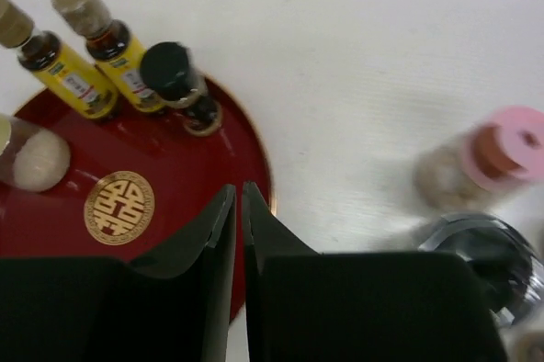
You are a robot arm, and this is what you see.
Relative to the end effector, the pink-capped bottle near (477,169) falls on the right.
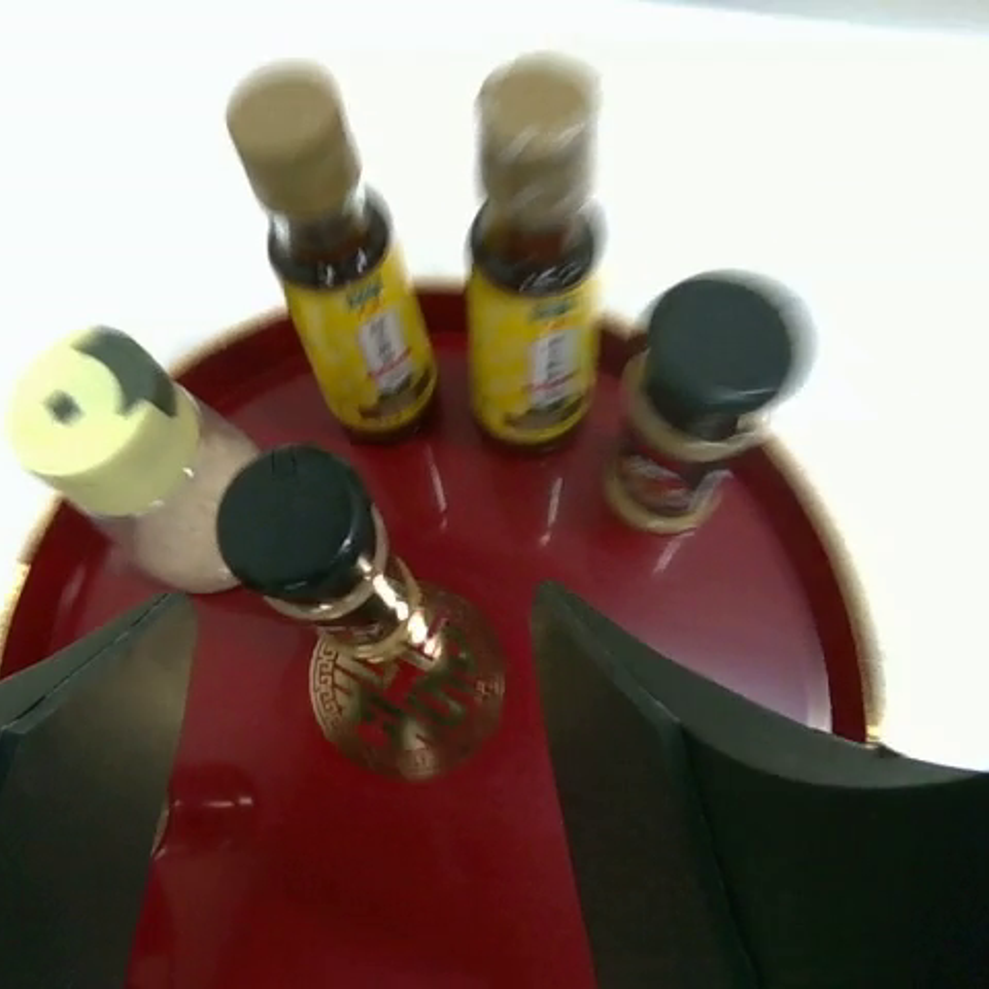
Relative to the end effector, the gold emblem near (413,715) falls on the right.
